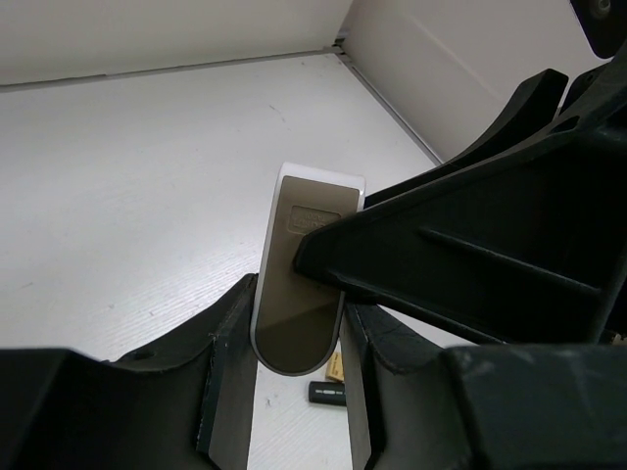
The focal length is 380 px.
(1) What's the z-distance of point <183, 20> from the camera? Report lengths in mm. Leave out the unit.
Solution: 598
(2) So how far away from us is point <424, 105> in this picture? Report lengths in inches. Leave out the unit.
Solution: 32.9
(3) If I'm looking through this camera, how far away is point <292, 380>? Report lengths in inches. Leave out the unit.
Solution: 17.5
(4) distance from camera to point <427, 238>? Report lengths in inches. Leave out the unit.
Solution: 4.2
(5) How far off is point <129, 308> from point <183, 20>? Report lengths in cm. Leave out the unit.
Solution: 46.0
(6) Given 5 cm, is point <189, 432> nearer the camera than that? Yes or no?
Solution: No
